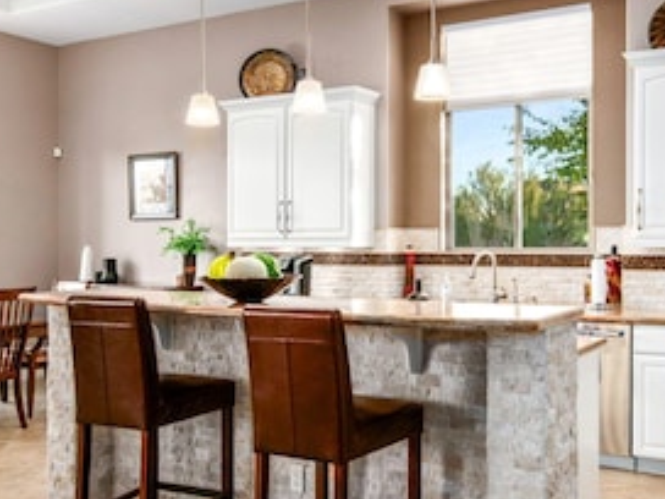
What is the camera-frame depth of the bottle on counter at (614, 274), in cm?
484.0
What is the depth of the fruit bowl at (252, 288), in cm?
297.9
